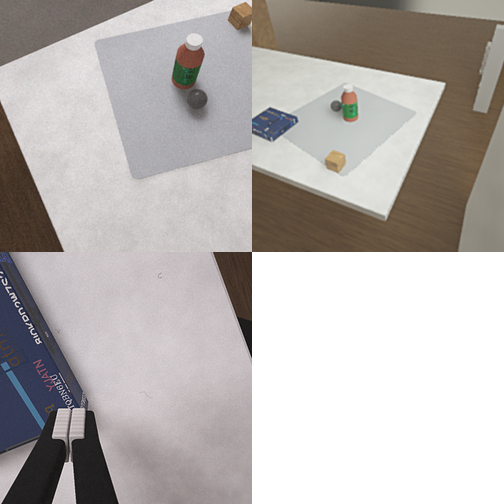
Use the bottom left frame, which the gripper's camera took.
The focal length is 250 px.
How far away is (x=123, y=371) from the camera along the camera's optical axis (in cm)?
16.2

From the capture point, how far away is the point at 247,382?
6.84 inches

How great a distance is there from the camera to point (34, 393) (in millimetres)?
133

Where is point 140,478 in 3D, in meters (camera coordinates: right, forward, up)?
(0.010, 0.196, -0.077)

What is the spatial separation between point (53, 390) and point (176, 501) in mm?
142

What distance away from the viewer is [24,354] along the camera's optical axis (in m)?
0.12

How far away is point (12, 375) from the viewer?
128mm

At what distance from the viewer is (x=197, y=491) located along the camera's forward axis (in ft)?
0.67

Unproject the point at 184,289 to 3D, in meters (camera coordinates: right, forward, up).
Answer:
(0.032, 0.148, 0.050)

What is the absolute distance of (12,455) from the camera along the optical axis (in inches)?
7.01

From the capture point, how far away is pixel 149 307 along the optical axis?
0.491 ft

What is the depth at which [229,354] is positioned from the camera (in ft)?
0.54

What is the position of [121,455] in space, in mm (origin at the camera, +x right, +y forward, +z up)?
(-4, 187, -57)
